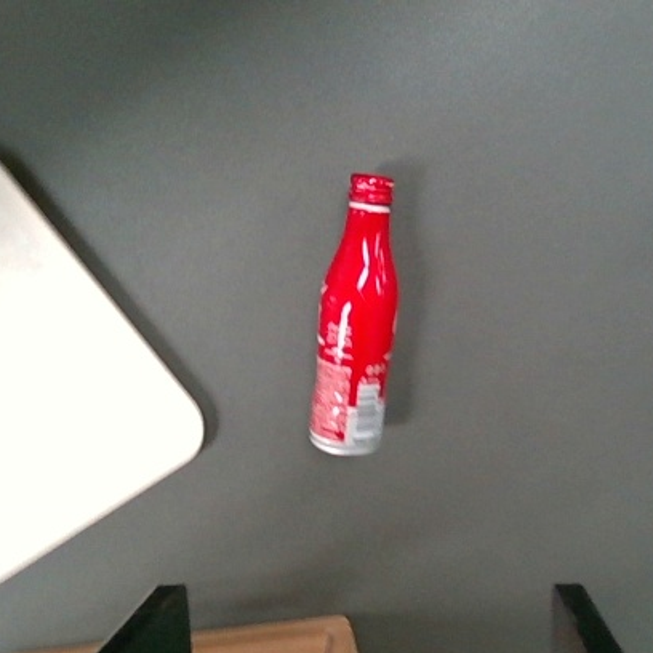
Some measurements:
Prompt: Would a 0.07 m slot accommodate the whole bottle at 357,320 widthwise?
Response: yes

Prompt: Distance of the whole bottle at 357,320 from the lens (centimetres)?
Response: Roughly 39.3 cm from the viewpoint.

